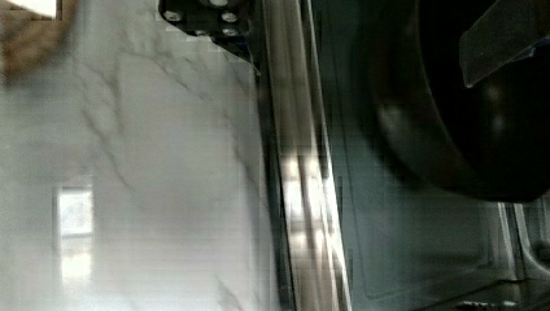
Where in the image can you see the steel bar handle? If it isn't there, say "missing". (295,182)
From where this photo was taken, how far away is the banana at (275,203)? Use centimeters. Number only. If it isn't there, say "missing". missing
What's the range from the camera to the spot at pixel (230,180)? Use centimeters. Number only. 25.0
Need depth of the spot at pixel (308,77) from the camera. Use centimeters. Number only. 23.5
